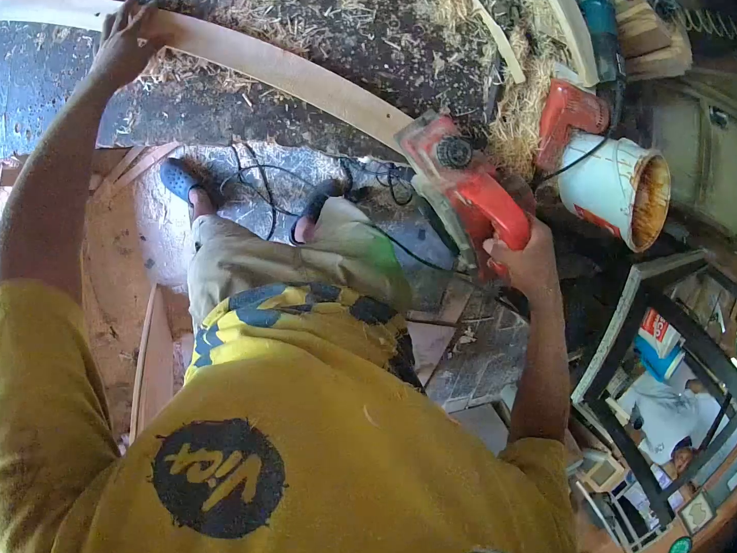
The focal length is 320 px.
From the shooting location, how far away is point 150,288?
116.9cm

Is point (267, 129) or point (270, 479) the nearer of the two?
point (270, 479)

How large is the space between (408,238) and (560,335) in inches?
38.92

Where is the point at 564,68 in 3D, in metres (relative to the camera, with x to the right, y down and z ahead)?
(0.387, -0.374, 0.406)

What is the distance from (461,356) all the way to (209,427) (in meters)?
1.905

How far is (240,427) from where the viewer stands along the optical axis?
16.3cm

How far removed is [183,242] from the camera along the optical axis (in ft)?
3.671

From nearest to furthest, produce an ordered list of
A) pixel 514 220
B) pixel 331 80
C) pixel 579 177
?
1. pixel 514 220
2. pixel 331 80
3. pixel 579 177

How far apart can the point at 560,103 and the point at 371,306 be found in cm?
48.7

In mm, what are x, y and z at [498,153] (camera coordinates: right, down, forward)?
(223, -199, 465)

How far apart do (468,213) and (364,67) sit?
247 millimetres

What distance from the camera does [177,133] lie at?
1.169ft

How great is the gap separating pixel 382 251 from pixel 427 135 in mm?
280

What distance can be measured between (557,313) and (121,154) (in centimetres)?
139.3

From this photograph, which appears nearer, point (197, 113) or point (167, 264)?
point (197, 113)

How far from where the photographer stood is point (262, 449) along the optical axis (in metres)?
0.155

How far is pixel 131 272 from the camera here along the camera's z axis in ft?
3.683

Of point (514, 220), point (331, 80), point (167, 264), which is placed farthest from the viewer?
point (167, 264)

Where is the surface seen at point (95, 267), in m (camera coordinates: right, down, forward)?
(-1.252, -0.034, 1.052)

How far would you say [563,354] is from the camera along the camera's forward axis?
34.4cm

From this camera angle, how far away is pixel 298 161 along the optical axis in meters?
1.086

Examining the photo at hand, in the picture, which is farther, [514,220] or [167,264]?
[167,264]

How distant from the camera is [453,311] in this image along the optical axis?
1652 mm
